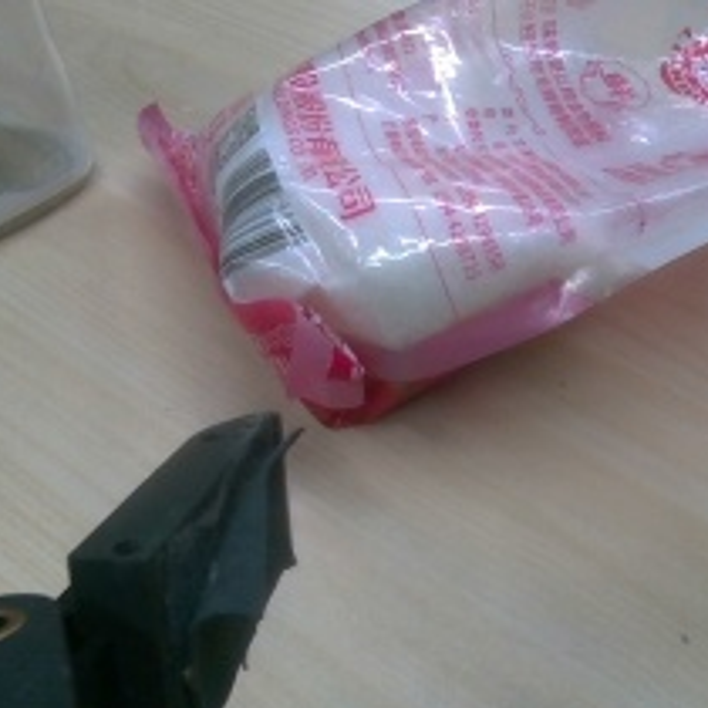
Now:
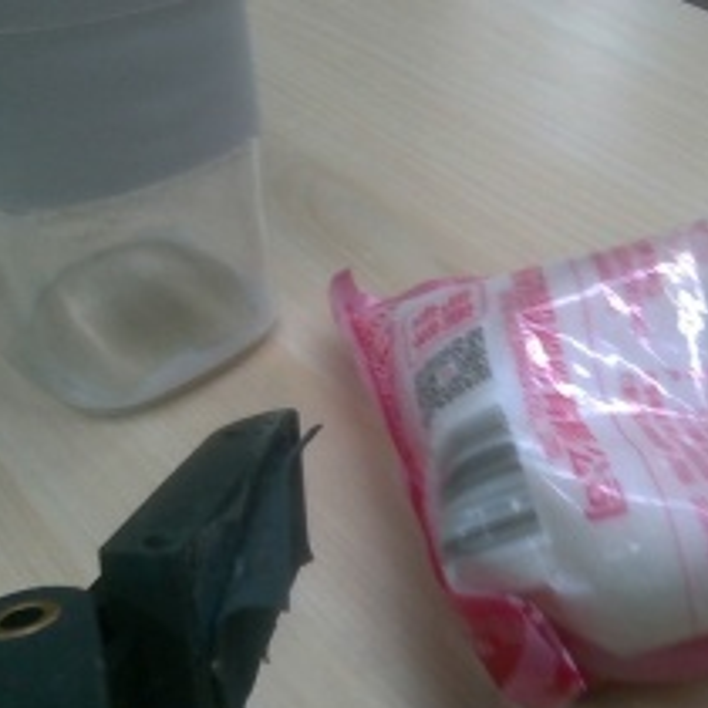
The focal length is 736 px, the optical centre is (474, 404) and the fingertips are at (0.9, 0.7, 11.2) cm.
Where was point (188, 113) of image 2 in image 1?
out of view
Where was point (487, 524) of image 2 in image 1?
[256, 239]
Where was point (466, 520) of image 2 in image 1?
[238, 238]
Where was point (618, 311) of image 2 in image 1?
[378, 71]
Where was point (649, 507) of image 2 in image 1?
[394, 204]
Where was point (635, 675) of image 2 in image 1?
[417, 373]
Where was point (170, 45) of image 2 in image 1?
out of view
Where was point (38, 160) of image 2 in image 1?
out of view
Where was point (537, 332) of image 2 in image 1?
[302, 93]
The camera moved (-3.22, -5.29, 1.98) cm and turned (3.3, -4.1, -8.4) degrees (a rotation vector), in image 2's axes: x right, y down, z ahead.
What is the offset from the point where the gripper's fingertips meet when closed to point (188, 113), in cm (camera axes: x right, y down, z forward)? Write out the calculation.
Match in image 1: out of view, so can't triangulate
Estimated depth ≈ 15.7 cm
Right of the camera = (x - centre x) · depth / focal length = (188 - 474) · 15.7 / 736 = -6.1 cm
Down from the camera = (y - centre y) · depth / focal length = (113 - 404) · 15.7 / 736 = -6.2 cm
From the fingertips = (right, down, depth) - fingertips = (-6.1, -6.2, 15.7) - (0.9, 0.7, 11.2) = (-7.0, -6.9, 4.5) cm
Between the fingers? no
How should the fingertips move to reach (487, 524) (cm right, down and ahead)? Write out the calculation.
Match in image 1: (256, 239)
Lens distortion: small
Corrected for the turn = (256, 239) rotated by (-3.3, 4.1, 8.4) degrees = (337, 260)
Parallax in y = 260 - 524 = -264 px
Pixels from centre = 260 - 404 = -144 px
Depth = (focal length · move down - pixels from centre · move ahead) / parallax = (736 · (-5.29) - (-144) · 1.98) / (-264) = (-3893.44 - (-285.12)) / (-264) = -3608.32 / (-264) = 13.7 cm
Right of the camera = (x - centre x) · depth / focal length = (487 - 474) · 13.7 / 736 = 0.2 cm
Down from the camera = (y - centre y) · depth / focal length = (524 - 404) · 13.7 / 736 = 2.2 cm
From the fingertips = (right, down, depth) - fingertips = (0.2, 2.2, 13.7) - (0.9, 0.7, 11.2) = (-0.7, 1.5, 2.5) cm
Between the fingers? no
